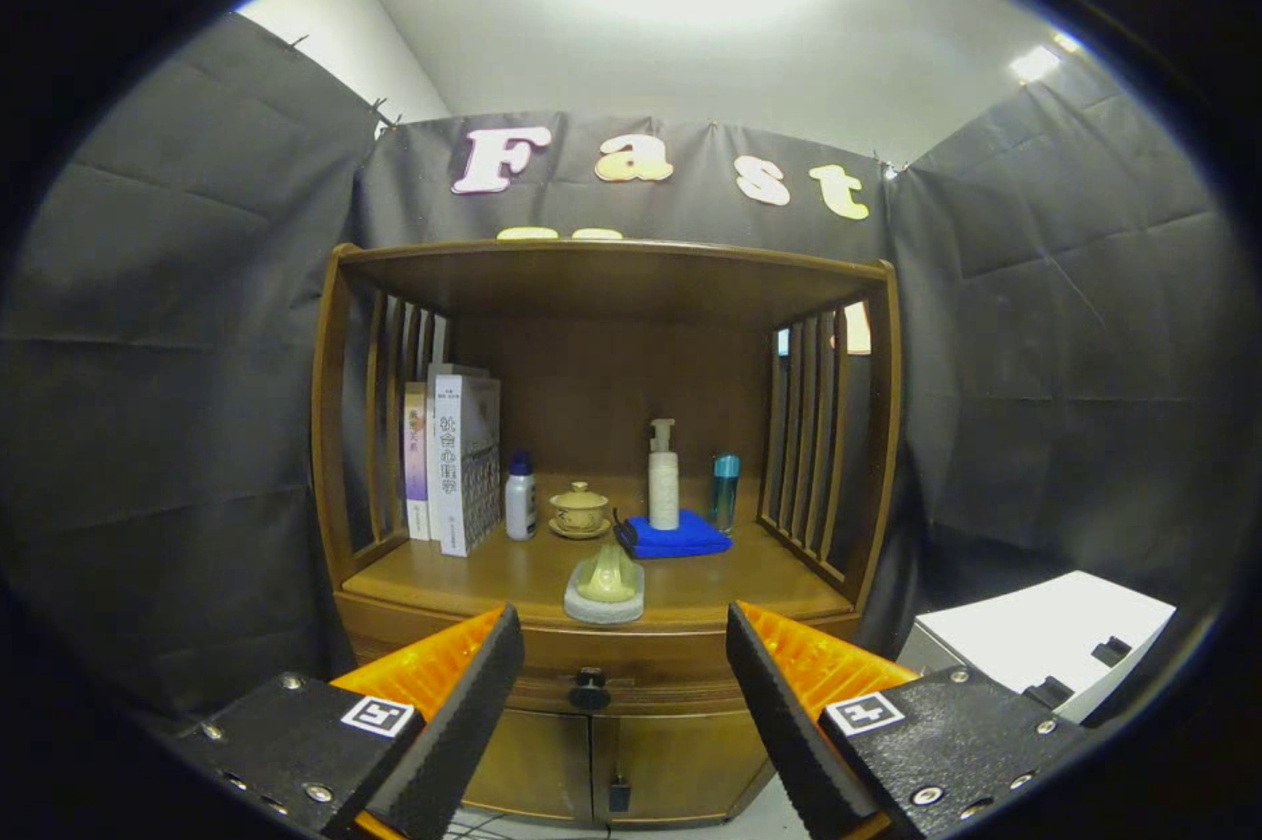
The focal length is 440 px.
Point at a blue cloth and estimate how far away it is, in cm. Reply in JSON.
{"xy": [692, 540], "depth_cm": 55.1}
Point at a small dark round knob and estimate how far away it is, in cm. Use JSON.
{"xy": [590, 698], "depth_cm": 31.9}
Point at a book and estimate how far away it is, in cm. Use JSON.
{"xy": [416, 385], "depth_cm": 52.4}
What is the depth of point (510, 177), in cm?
97.8
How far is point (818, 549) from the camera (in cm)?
47.9
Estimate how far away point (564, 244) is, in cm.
34.3
